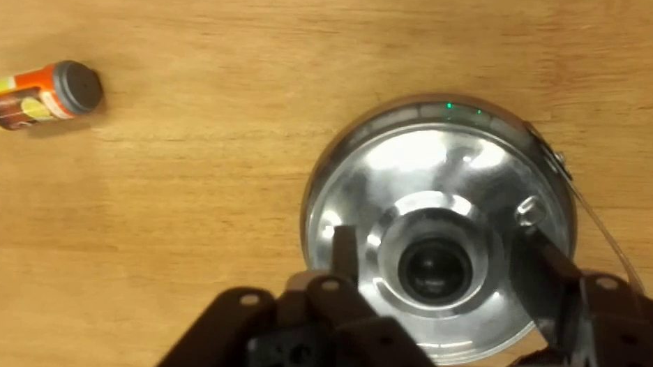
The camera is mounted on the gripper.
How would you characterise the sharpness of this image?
Slightly soft and blurry.
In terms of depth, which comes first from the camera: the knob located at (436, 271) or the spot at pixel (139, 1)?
knob located at (436, 271)
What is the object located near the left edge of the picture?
It is a small cylindrical container with a grey cap and a colourful, mostly orange label.
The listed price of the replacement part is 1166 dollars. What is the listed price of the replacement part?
The listed price of the replacement part is 1166 dollars.
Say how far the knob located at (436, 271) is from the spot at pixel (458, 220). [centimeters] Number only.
1.9
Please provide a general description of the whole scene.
A wooden surface is viewed from above, with a shiny, round metal vessel that has a dark knob at its centre and a thin wire handle. A small container lies on its side away from the vessel. Dark gripper fingers extend into view over the metal vessel.
